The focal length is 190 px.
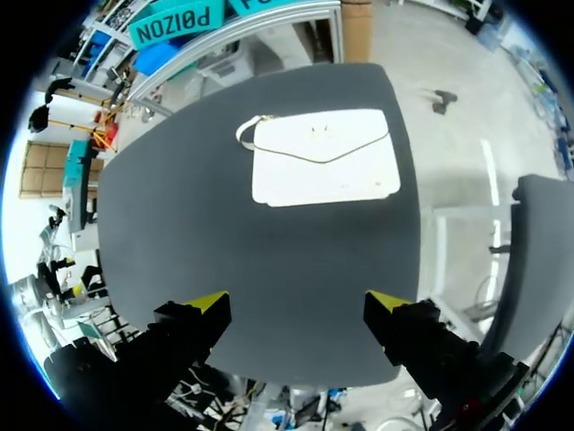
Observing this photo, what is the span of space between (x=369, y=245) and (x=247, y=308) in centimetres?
24.9

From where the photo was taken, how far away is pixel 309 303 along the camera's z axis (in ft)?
1.001

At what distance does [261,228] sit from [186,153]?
0.258 meters

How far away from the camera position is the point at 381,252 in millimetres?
278

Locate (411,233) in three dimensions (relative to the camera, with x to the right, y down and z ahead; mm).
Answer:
(182, 16, 266)

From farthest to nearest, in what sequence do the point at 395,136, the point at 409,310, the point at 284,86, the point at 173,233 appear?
the point at 173,233 → the point at 284,86 → the point at 395,136 → the point at 409,310

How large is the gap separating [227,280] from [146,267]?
303 millimetres

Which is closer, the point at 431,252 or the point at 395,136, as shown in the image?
the point at 395,136

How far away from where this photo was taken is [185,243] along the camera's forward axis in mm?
364

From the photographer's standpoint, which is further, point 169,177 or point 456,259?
point 456,259

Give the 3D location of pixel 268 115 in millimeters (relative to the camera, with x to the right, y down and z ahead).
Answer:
(-54, -202, 314)

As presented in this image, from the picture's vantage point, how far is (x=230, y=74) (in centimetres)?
85.8

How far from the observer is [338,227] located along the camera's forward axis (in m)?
0.292

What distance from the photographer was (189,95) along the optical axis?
1.097 meters

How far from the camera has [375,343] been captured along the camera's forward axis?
0.916ft

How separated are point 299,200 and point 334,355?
294 mm

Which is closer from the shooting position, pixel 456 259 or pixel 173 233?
pixel 173 233

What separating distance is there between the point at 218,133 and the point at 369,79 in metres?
0.322

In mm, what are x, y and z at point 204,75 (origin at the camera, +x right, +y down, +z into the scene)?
(-570, -905, 805)

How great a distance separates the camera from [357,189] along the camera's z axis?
0.751 feet

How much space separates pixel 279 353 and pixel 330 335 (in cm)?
11.7

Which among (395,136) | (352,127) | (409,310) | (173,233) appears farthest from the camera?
(173,233)

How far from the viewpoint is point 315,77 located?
0.292 m
